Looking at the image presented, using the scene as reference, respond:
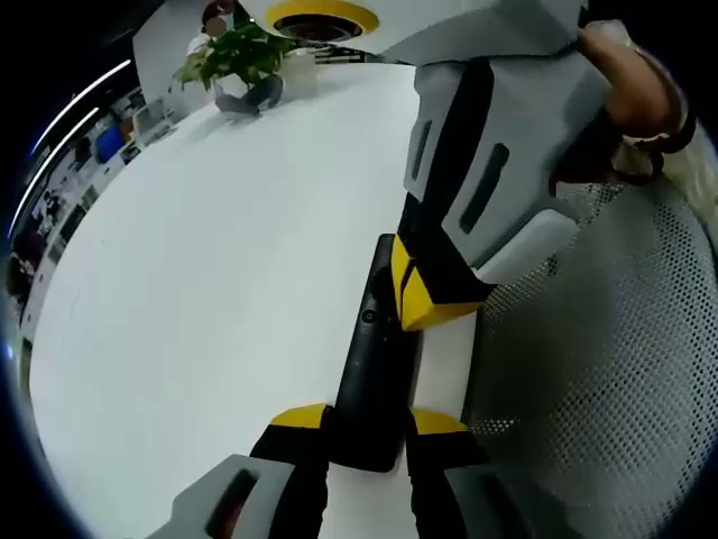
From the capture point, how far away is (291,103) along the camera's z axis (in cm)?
41.3

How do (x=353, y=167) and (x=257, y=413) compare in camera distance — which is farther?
(x=353, y=167)

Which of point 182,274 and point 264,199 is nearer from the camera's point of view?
point 182,274

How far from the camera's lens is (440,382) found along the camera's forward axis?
0.442 ft

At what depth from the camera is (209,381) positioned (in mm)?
131

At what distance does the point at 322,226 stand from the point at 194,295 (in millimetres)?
130

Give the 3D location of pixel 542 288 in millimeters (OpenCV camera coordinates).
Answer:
(121, -1, 136)

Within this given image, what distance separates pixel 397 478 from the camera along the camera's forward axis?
0.105 m

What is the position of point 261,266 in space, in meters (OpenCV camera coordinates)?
(-0.088, -0.018, 0.177)

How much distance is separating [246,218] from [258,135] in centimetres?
24.0

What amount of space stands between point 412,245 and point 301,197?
16.5cm

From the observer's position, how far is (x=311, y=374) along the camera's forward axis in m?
0.138

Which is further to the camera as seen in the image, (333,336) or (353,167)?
(353,167)

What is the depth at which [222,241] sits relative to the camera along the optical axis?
19.3 centimetres

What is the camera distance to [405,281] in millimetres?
112

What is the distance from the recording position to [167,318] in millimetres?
153

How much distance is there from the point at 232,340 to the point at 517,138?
0.185 meters

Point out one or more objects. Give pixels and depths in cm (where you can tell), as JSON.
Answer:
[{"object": "mesh chair", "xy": [607, 359]}, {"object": "white table", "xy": [213, 291], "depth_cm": 16.6}, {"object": "potted plant", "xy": [238, 57]}]
